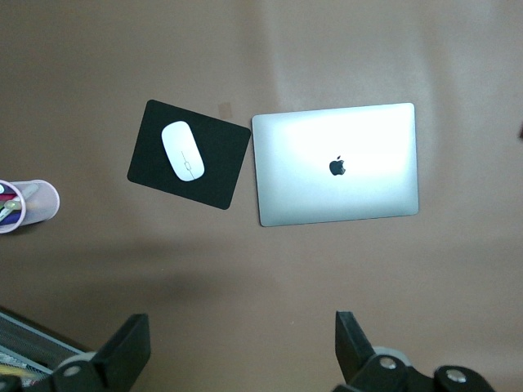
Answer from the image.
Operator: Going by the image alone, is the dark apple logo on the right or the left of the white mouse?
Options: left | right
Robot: right
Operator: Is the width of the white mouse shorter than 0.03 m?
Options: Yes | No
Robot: No
